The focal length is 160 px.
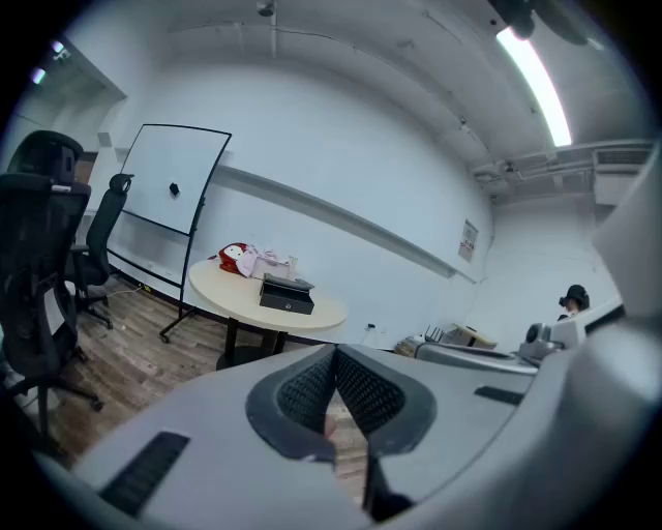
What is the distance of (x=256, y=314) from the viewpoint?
520mm

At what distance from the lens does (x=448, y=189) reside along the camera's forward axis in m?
1.628

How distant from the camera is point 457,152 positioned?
162.1 cm

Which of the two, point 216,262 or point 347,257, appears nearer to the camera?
point 216,262

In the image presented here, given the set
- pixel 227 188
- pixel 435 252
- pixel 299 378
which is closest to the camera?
pixel 299 378

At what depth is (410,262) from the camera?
170.7 cm

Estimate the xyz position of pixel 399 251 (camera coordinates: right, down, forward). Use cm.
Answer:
(74.8, -15.4, 165.9)

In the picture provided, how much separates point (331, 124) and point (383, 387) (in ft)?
6.005

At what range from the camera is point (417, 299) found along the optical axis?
1810 millimetres

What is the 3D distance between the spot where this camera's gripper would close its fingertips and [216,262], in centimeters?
110.2

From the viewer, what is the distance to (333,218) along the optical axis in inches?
58.13

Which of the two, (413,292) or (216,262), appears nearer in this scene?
(216,262)

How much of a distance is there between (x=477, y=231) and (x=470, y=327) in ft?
4.927

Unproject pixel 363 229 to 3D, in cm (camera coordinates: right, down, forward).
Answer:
(31.4, -36.2, 154.8)

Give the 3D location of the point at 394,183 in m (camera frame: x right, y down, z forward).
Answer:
(0.636, -0.835, 1.439)

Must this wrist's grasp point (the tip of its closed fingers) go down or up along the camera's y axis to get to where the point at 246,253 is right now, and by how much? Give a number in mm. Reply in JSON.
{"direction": "up", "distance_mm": 126}

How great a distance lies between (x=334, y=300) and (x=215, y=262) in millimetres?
837

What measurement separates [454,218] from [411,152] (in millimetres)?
1012

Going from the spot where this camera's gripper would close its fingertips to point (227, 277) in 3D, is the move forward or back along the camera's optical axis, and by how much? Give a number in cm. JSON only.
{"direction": "forward", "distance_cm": 61.9}

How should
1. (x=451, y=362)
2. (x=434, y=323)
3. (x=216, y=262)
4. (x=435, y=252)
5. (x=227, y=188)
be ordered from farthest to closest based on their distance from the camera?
(x=434, y=323), (x=435, y=252), (x=227, y=188), (x=216, y=262), (x=451, y=362)

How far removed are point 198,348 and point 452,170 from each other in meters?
3.420

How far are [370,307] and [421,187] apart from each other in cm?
147.9

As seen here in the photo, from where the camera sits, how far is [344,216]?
4.907ft

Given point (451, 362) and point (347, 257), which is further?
point (347, 257)

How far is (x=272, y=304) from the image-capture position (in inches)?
24.03

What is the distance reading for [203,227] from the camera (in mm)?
1203

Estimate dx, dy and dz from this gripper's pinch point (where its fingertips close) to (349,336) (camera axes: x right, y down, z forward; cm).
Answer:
(17.9, 77.1, 157.2)
